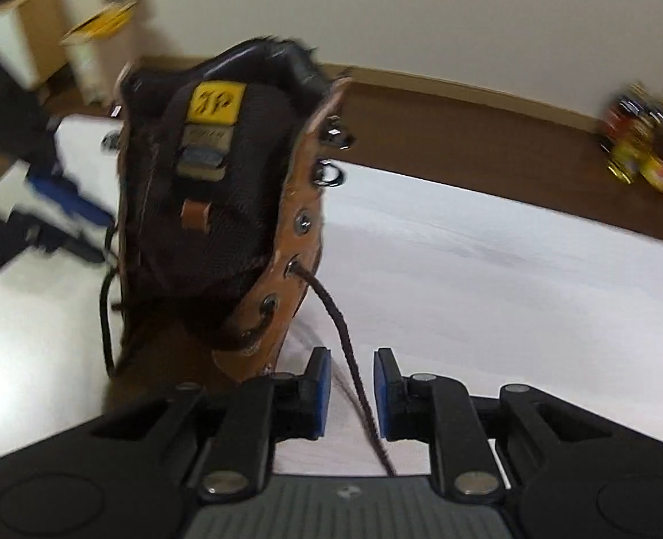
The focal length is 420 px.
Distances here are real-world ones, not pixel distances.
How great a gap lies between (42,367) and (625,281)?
47.2cm

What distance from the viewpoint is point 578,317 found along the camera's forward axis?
0.294 metres

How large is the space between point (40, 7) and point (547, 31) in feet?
8.062

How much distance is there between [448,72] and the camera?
5.466 ft

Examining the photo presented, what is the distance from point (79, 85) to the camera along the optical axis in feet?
6.280

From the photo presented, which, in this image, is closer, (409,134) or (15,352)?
(15,352)

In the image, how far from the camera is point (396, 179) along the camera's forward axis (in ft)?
1.245

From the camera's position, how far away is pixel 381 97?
174.0 cm

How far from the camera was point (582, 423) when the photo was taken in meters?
0.068

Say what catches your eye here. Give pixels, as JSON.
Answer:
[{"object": "boot", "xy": [212, 192]}]

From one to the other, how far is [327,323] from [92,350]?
0.555ft

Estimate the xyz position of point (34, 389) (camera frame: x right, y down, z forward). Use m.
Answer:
(-0.211, 0.086, 0.243)

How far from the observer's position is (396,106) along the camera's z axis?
1709mm

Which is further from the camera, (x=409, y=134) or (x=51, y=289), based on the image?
(x=409, y=134)

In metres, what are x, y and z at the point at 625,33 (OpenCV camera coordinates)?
(1.183, -0.949, 1.240)

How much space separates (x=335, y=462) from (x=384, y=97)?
1750 mm

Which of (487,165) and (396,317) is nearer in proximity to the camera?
(396,317)

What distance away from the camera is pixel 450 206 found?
0.361 metres
